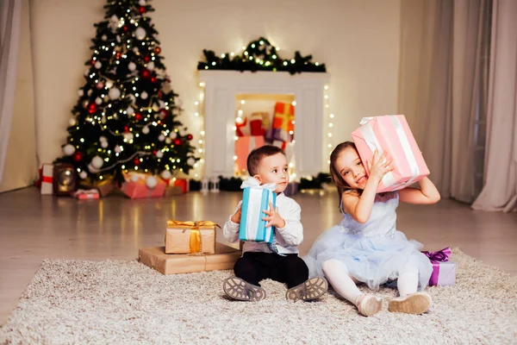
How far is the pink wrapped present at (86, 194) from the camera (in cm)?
563.7
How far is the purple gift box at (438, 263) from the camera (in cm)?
252.9
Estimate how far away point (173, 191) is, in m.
6.05
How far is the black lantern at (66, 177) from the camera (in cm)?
587.1
